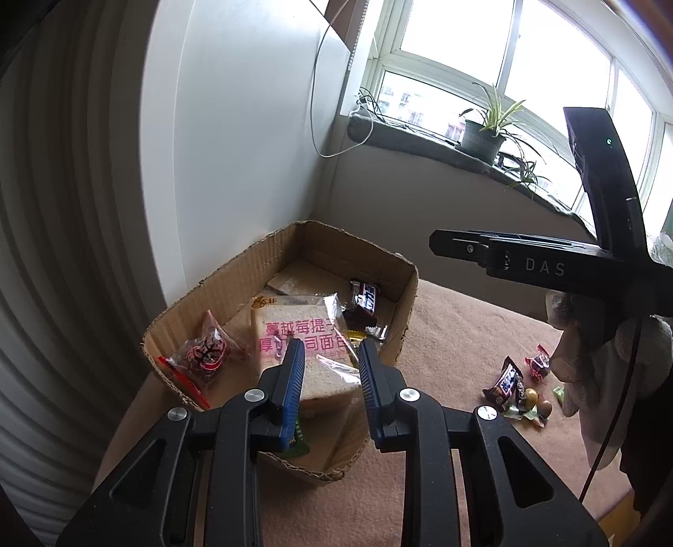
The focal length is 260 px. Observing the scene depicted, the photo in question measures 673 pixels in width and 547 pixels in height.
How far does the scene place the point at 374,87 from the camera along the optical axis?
3.622 ft

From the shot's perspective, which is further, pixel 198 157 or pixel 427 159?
pixel 427 159

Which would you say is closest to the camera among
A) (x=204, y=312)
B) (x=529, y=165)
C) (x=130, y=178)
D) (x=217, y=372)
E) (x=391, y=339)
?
(x=130, y=178)

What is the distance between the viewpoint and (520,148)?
1.809 ft

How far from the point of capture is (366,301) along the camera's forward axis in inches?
11.25

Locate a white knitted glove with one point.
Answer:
[597,358]

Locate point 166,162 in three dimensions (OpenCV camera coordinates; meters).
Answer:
(-0.118, -0.084, 0.144)

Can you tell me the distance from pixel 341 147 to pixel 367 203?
189mm

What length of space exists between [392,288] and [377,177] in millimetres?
501

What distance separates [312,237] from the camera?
34.3cm

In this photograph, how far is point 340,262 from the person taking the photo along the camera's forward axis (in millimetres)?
345

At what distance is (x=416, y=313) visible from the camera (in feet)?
1.094

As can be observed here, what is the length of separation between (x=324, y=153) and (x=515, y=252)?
2.209 feet

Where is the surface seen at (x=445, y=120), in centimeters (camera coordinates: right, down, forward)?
(64.7, -90.6, 116.7)

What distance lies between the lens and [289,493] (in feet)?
0.463

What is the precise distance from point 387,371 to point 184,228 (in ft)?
0.690

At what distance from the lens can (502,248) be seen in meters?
0.105

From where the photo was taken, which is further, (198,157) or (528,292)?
(528,292)
